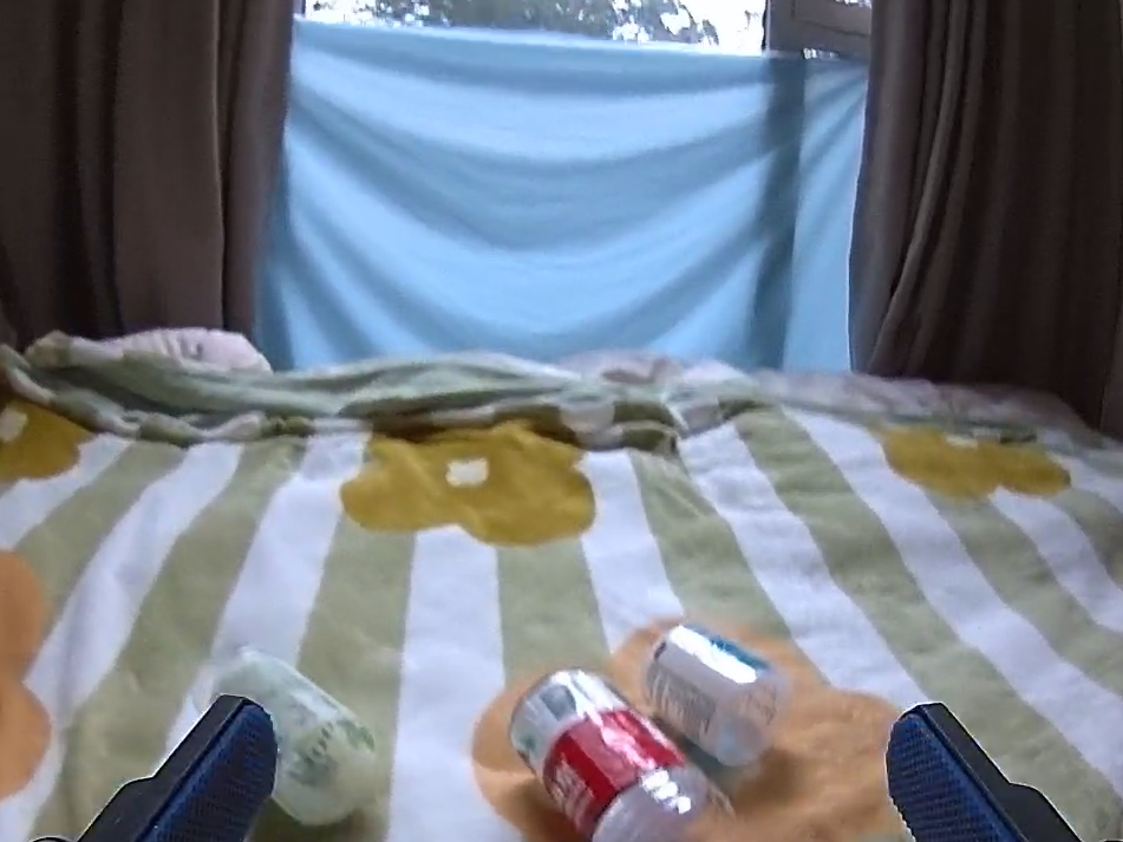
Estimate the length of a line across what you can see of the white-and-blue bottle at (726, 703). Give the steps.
Physical span ~ 9.1 cm
Endpoints: (648, 659), (773, 729)
Span in pixels = sqrt((773 - 648)**2 + (729 - 659)**2) = 143 px
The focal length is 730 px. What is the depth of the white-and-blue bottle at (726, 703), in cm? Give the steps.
Depth = focal length * physical span / span in pixels = 730 * 9.1 / 143 = 46.5 cm
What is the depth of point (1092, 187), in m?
1.01
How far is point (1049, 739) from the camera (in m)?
0.44
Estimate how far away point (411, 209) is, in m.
1.15
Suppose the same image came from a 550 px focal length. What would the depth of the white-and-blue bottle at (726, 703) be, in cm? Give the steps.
Depth = focal length * physical span / span in pixels = 550 * 9.1 / 143 = 35.0 cm
